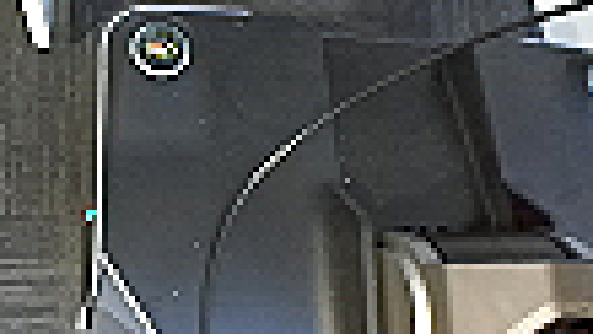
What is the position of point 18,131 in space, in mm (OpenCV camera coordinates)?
(-390, -51, 641)

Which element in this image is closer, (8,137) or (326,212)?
(326,212)

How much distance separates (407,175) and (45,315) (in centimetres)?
50.1

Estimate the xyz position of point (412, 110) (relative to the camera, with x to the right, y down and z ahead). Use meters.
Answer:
(0.132, -0.065, 0.587)

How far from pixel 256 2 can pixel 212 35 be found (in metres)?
0.366

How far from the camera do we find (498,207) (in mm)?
549

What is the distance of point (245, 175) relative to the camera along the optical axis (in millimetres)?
445

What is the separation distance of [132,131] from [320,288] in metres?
0.217

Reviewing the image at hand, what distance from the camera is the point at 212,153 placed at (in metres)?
0.440

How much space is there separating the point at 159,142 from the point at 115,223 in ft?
0.272

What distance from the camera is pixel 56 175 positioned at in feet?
2.130

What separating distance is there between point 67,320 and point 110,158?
0.341 metres

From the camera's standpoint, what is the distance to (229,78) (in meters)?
0.473

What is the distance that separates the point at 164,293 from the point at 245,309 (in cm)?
7.0

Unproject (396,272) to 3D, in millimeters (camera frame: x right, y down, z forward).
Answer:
(80, 85, 399)

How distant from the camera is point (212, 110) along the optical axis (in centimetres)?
45.4

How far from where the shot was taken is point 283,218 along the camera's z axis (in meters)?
0.443

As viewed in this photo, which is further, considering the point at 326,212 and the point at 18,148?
the point at 18,148

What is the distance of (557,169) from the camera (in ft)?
1.918

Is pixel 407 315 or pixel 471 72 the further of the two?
pixel 471 72

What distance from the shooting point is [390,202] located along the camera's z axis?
20.44 inches
